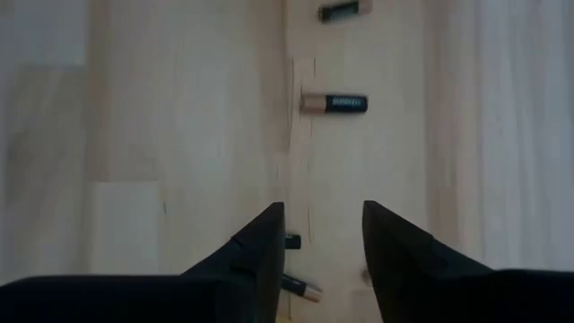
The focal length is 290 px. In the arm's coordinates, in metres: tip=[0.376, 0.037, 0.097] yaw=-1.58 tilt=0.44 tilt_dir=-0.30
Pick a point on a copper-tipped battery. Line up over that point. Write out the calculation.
Copper-tipped battery: pixel (317, 103)
Spot straight below the gripper: (285, 197)
Error right in the image: about 0.022 m
Error up in the image: about 0.067 m
Image right, in the arm's axes = (cos(yaw), sin(yaw)) = (cos(-1.58), sin(-1.58)) = (-0.009, -1.000)
Image up, in the arm's axes = (-sin(yaw), cos(yaw)) = (1.000, -0.009)
Move = error right * image right + error up * image up = 0.022 * (-0.009, -1.000) + 0.067 * (1.000, -0.009) = (0.067, -0.023) m
Target = tip + move = (0.376, 0.037) + (0.067, -0.023) = (0.443, 0.014) m
Distance to move = sqrt(0.067^2 + (-0.023)^2) = 0.071 m
Lined up before moving (within 0.02 m)? 0.071 >= 0.02, so no
